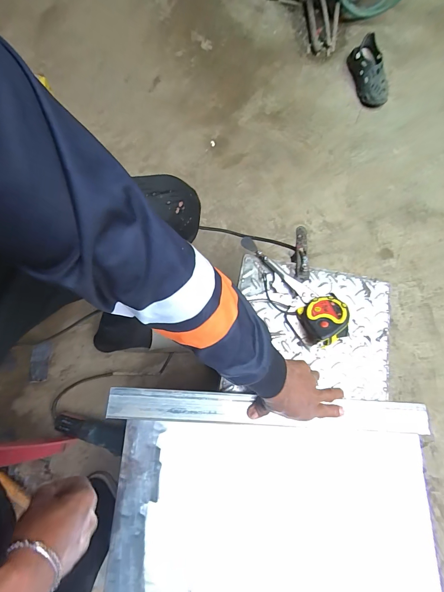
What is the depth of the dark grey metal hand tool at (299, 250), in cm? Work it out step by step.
Edge pixels: (298, 226), (302, 282)
True size parallel to the image plane ≈ 12.0 cm
Size in the image = √((302 - 298)² + (282 - 226)²) = 56 px
Focal length ≈ 290 px
Distance from the camera = focal length · true size / size in the image = 290 · 12.0 / 56 = 62.1 cm
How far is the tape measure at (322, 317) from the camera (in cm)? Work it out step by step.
Edge pixels: (297, 318), (349, 318)
True size parallel to the image plane ≈ 9.5 cm
Size in the image = 349 - 297 = 52 px
Distance from the camera = focal length · true size / size in the image = 290 · 9.5 / 52 = 53.0 cm
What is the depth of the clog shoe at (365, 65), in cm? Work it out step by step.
Edge pixels: (359, 44), (380, 106)
True size parallel to the image plane ≈ 25.1 cm
Size in the image = √((380 - 359)² + (106 - 44)²) = 65 px
Distance from the camera = focal length · true size / size in the image = 290 · 25.1 / 65 = 112.0 cm
